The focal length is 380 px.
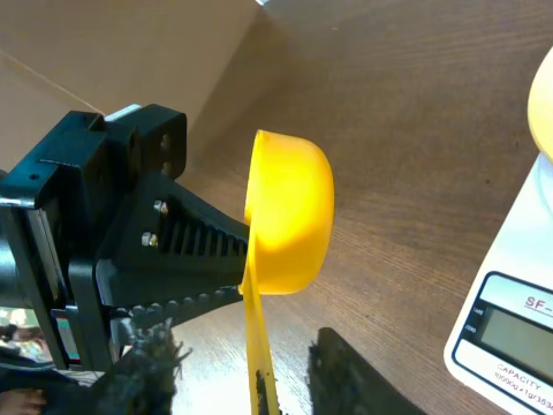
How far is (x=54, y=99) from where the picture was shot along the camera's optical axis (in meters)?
0.706

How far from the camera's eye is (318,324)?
1.042 feet

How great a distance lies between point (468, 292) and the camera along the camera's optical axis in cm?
24.3

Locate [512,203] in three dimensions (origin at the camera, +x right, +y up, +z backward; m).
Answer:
(0.150, 0.003, -0.250)

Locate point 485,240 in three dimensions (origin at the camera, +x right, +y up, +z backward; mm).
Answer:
(134, -21, -251)

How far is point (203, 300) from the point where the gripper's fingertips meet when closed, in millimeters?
59

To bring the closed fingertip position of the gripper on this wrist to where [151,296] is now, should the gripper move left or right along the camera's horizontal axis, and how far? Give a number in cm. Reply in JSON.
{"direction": "left", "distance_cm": 4.0}

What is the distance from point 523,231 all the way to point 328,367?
0.603 ft

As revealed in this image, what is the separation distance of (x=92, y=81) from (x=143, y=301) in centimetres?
73.9

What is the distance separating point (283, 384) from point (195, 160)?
1.660 feet

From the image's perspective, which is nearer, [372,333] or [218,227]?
[218,227]

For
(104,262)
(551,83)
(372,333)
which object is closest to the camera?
(104,262)

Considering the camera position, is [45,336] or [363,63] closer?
[45,336]

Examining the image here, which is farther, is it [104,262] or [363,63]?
[363,63]

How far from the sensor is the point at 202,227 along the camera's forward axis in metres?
0.165

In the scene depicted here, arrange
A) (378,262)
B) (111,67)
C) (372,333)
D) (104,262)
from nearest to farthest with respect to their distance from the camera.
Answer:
1. (104,262)
2. (372,333)
3. (378,262)
4. (111,67)

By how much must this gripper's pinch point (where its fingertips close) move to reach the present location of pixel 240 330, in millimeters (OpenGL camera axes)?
(-30, -93, -292)

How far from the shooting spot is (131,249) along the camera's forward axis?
0.439ft

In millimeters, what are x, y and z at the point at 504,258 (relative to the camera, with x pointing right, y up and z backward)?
(125, -28, -216)

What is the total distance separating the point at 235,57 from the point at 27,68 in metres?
0.425

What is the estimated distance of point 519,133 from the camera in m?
0.269

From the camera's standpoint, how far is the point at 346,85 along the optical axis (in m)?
0.455

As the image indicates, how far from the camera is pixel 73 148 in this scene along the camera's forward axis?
12.9cm

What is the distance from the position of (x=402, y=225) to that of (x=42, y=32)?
0.748 meters

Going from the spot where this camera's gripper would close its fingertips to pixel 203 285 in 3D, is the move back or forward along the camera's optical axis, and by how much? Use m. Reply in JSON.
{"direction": "forward", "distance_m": 0.052}

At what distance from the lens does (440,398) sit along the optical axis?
22.6 centimetres

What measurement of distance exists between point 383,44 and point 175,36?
52.9cm
